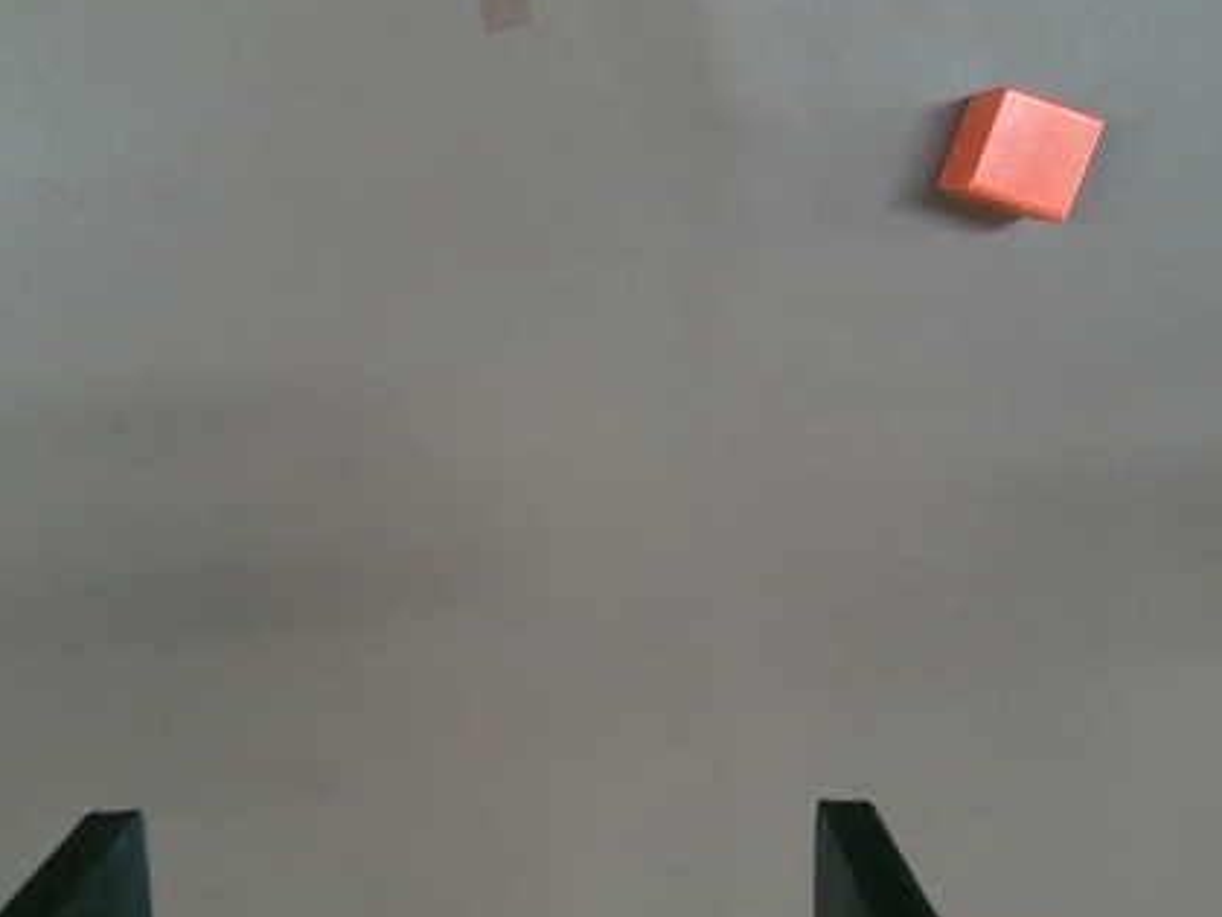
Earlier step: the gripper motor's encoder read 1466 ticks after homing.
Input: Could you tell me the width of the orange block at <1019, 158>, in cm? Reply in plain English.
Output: Maybe 6.4 cm.
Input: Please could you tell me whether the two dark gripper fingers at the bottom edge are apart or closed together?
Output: Apart (open)
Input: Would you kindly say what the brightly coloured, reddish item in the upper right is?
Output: A small block
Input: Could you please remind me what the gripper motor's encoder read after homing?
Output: 1466 ticks
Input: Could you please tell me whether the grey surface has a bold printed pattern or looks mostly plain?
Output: The grey surface looks mostly plain, with only soft, faint shading across it.
